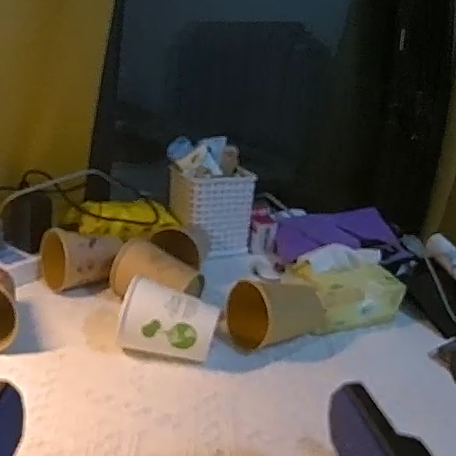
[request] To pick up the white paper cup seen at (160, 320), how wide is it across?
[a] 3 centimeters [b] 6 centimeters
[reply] [b]
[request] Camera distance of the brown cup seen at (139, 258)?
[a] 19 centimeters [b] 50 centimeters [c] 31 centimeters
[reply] [b]
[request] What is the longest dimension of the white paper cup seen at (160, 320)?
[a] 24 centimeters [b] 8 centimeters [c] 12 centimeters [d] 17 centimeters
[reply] [b]
